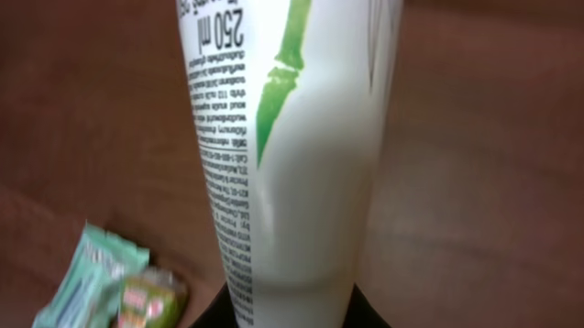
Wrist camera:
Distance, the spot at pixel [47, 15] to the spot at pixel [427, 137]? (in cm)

60.5 centimetres

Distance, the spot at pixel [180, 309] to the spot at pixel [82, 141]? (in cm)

25.9 centimetres

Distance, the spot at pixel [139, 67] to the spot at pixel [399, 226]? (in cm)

38.7 centimetres

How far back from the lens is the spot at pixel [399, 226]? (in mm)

287 millimetres

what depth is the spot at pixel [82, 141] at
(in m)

0.389 metres

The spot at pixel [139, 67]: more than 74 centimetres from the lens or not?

no

